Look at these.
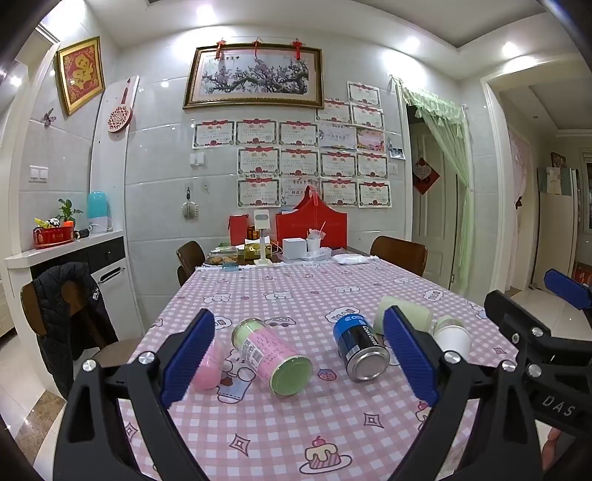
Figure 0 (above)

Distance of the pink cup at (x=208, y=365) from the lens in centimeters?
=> It's 26.3 cm away.
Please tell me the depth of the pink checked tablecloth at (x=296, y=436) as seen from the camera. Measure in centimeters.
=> Roughly 19.7 cm.
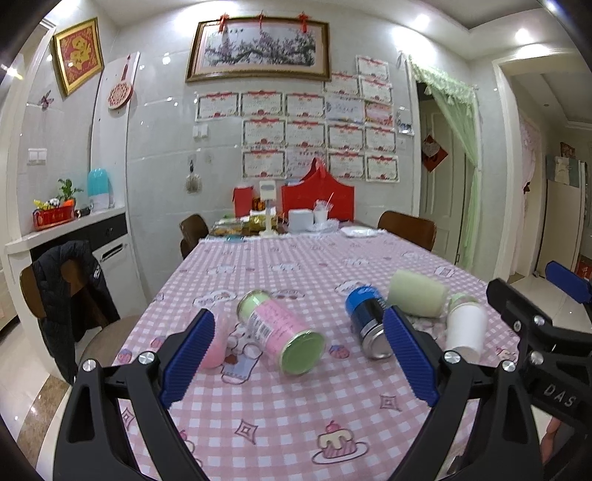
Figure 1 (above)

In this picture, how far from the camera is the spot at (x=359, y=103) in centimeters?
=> 132.3 cm or so.
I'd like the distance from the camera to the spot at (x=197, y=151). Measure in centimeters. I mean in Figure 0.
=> About 128.9 cm.
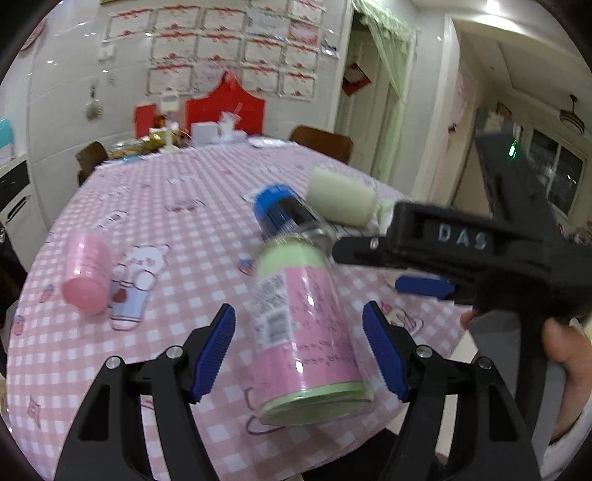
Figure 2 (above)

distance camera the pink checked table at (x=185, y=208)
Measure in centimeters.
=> Around 35.2 cm.
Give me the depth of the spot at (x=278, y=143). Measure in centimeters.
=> 84.0 cm or so.
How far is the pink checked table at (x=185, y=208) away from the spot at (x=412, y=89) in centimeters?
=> About 243.5 cm apart.
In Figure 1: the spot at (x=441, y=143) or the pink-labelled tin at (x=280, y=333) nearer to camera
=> The pink-labelled tin at (x=280, y=333) is the nearer one.
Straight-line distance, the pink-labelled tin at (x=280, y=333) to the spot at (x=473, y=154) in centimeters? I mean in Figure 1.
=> ~238.1 cm
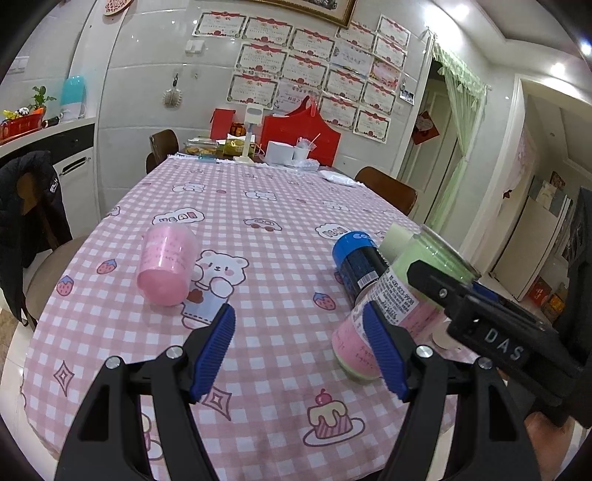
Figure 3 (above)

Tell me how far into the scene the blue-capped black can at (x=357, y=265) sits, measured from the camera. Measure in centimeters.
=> Looks like 27.1 cm.
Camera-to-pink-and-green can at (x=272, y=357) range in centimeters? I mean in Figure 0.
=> Close to 26.9 cm.
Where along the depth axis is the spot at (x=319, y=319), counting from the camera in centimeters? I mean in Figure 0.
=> Maybe 50.0 cm.
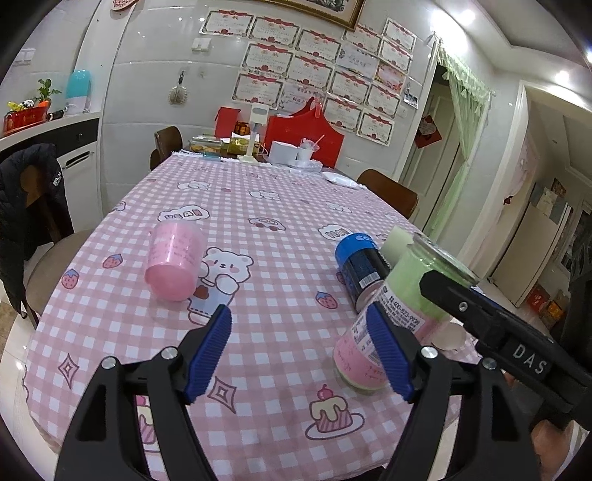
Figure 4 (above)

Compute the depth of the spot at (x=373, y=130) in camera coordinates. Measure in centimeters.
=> Maybe 136.6 cm.
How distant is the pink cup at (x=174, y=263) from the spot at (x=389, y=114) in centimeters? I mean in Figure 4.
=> Roughly 166.5 cm in a straight line.
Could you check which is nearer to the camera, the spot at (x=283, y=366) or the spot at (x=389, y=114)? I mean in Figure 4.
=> Pretty sure it's the spot at (x=283, y=366).
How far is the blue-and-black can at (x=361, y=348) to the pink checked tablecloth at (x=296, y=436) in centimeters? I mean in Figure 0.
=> About 14.8 cm.
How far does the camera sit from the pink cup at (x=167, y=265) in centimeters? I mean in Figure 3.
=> Depth: 18.4 cm.
